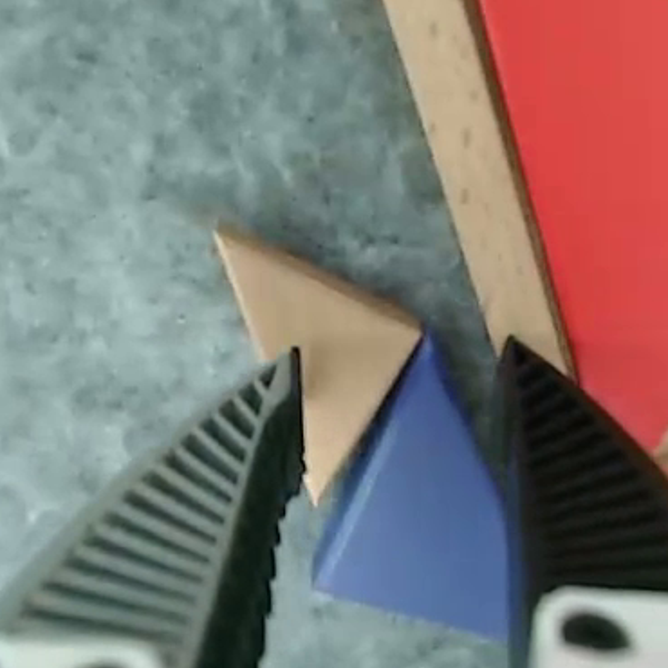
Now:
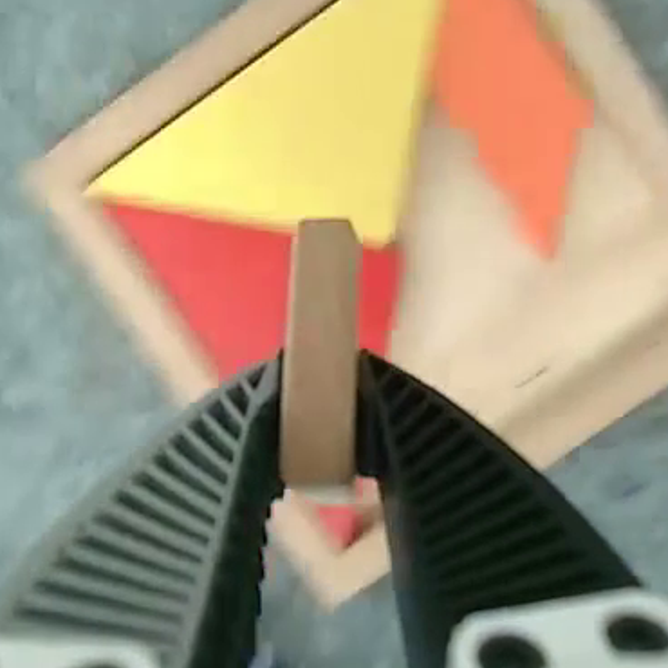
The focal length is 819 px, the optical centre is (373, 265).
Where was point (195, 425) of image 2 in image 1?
on the gripper
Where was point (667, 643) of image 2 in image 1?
on the gripper
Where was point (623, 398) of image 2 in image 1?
out of view
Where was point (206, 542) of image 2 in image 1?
on the gripper
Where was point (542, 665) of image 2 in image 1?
on the gripper
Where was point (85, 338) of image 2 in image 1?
[317, 110]
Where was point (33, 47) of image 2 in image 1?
out of view
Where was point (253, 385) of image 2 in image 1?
on the gripper
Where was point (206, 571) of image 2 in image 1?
on the gripper
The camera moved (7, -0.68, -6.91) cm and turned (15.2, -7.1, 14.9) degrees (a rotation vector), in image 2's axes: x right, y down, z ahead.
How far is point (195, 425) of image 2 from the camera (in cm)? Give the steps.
In image 1: it moves with the camera, so can't triangulate
Depth ≈ 10.3 cm
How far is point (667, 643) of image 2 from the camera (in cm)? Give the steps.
In image 1: it moves with the camera, so can't triangulate
Depth ≈ 7.3 cm
